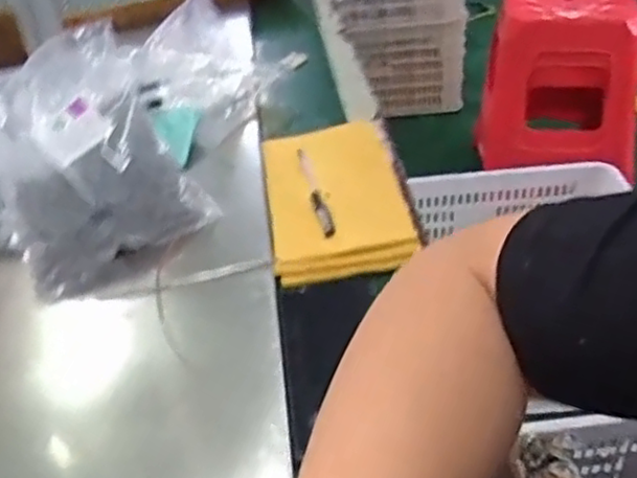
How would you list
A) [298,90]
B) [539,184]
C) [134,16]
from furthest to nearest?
[539,184] > [134,16] > [298,90]

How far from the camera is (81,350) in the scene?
71.6 cm

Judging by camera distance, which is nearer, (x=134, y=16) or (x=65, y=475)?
(x=65, y=475)

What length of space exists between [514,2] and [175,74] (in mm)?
1234

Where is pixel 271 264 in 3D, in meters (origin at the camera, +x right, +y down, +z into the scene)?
(-0.042, 0.021, 0.631)

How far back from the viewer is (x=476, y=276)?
1.135ft

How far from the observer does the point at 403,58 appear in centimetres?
234.3

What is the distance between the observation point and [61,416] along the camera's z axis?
0.716 meters

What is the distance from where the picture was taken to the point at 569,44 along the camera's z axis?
5.500ft

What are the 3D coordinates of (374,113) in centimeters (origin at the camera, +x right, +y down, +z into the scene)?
(6.8, -15.2, 86.5)

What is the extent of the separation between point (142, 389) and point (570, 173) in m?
1.094

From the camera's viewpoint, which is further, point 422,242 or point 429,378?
point 422,242

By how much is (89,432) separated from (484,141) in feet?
5.262

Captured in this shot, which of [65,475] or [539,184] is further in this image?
[539,184]

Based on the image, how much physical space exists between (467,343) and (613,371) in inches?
2.42

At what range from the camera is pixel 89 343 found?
2.356 ft

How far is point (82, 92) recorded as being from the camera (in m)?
0.688

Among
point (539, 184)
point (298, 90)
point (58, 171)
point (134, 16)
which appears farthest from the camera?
point (539, 184)

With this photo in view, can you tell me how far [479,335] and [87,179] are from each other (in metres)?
0.416

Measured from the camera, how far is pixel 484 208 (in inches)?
62.93

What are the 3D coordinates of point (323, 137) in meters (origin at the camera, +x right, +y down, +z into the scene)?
(0.005, -0.110, 0.773)

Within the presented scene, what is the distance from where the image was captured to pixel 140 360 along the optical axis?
28.65 inches

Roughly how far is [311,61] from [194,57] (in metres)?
0.162
